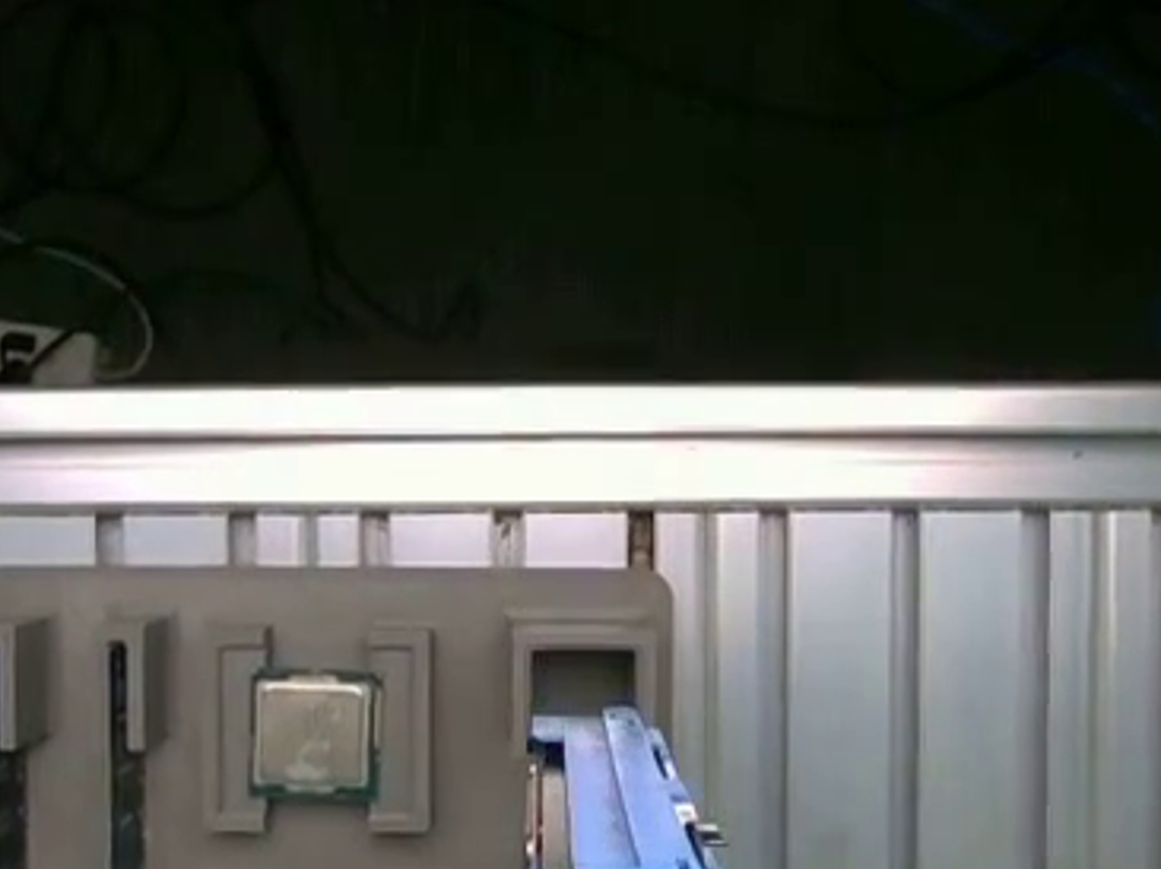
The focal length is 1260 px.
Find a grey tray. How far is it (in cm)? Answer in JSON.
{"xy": [172, 616], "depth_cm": 36.6}
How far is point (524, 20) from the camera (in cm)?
119.3
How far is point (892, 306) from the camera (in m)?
1.212
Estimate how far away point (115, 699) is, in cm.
34.3
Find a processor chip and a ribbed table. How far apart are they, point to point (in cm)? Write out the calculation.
Processor chip: pixel (312, 734), depth ≈ 35.6 cm
Ribbed table: pixel (1124, 788), depth ≈ 38.2 cm
Difference in the image plane ≈ 24.4 cm
Depth difference = 38.2 − 35.6 = 2.6 cm
Distance = √(difference in the image plane² + depth difference²) = √(24.4² + 2.6²) = 24.5 cm
